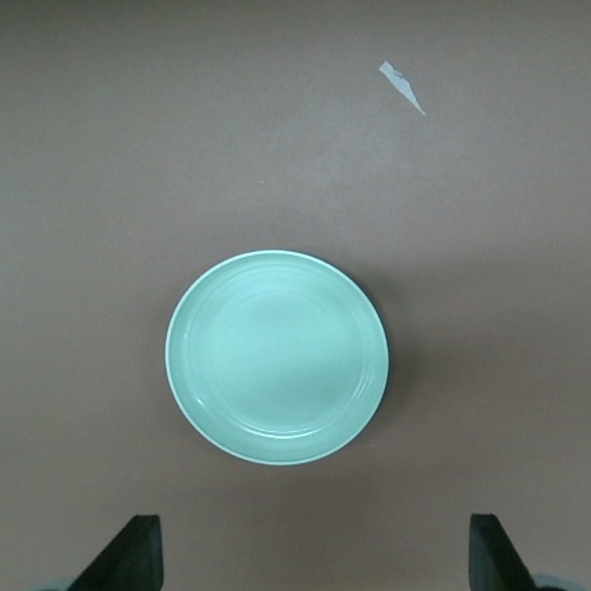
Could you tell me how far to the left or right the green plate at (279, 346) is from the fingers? left 5.5 cm
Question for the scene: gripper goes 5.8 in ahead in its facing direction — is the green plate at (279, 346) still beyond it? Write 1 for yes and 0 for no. 1
